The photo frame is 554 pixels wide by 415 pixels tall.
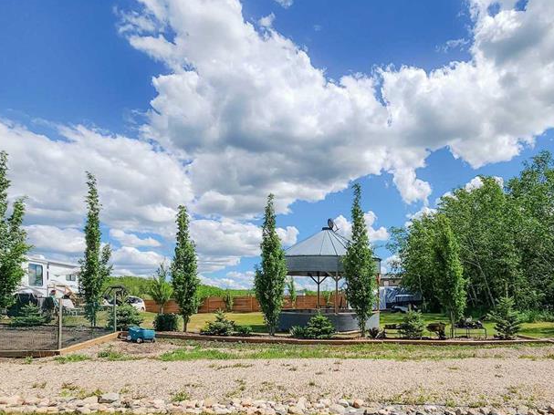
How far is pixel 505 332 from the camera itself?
15.1m

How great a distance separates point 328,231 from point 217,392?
15.0m

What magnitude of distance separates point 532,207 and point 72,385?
30147 mm

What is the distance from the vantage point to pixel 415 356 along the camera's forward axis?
11.9 meters

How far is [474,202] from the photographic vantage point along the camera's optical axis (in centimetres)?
3451

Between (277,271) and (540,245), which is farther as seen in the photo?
(540,245)

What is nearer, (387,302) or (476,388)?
(476,388)

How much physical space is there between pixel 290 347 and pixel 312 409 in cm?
749

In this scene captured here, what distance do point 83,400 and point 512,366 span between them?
8.62m

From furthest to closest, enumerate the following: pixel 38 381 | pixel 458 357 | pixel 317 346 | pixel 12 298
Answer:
pixel 12 298 > pixel 317 346 > pixel 458 357 > pixel 38 381

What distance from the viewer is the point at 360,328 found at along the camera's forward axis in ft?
58.7

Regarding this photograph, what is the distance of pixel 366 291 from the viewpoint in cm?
1655

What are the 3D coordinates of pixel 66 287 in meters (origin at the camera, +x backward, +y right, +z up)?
(-34.57, -15.00, -5.81)

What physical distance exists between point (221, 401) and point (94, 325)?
14181mm

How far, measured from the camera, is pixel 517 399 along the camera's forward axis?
684 centimetres

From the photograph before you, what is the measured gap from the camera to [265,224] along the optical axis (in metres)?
18.1

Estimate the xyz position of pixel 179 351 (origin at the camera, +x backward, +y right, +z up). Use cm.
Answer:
(-1325, -271, -407)

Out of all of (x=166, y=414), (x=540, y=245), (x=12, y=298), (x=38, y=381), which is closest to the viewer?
(x=166, y=414)

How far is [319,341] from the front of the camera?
14767 millimetres

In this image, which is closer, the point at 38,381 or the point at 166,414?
the point at 166,414

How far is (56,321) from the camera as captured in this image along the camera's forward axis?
73.3 feet

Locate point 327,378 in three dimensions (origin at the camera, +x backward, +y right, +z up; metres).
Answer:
(-8.63, 0.97, -3.24)

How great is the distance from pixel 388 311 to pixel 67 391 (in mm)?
34910
